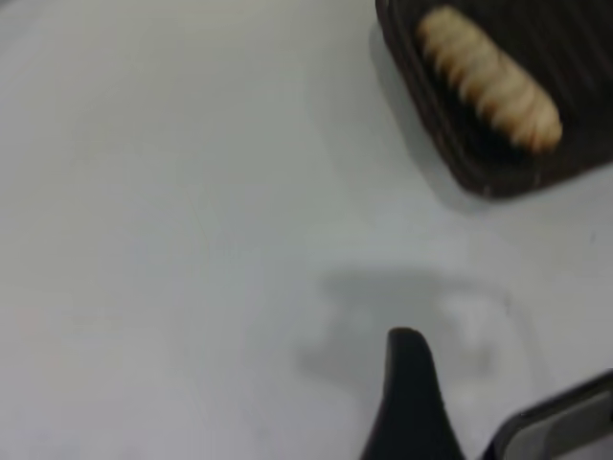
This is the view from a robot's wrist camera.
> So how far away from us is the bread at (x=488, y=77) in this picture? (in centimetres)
43.4 centimetres
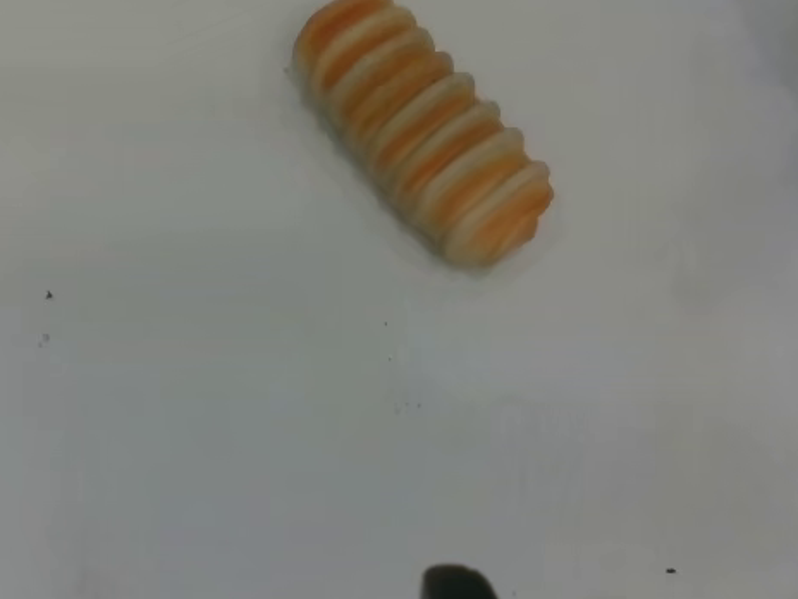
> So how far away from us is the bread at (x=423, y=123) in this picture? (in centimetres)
47.2 centimetres
